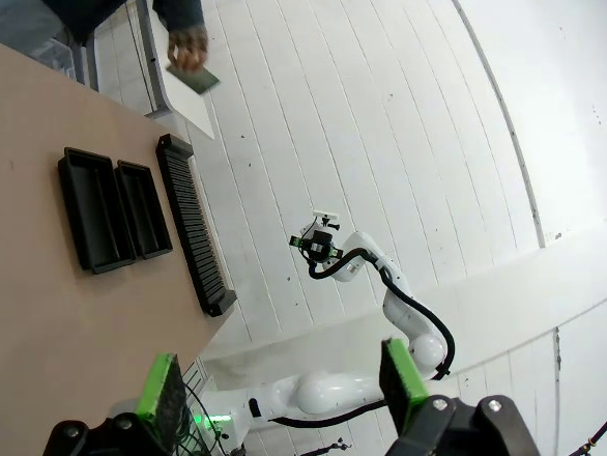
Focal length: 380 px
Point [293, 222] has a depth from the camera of 2.1 m.
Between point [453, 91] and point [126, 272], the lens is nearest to point [126, 272].
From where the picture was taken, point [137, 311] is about 0.6 m away.
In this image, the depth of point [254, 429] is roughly 2.1 m.
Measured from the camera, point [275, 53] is 2.1 m away.
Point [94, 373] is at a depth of 0.4 m.
